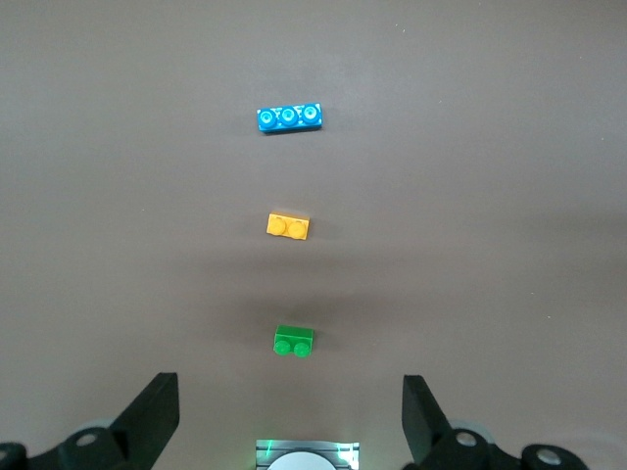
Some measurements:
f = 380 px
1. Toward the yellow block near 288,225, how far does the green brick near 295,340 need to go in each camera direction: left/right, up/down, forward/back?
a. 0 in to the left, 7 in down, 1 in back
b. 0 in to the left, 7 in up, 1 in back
b
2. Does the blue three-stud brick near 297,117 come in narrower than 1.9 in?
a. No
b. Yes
b
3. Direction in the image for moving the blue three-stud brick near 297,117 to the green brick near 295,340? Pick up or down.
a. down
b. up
a
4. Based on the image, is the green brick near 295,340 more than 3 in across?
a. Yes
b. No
b
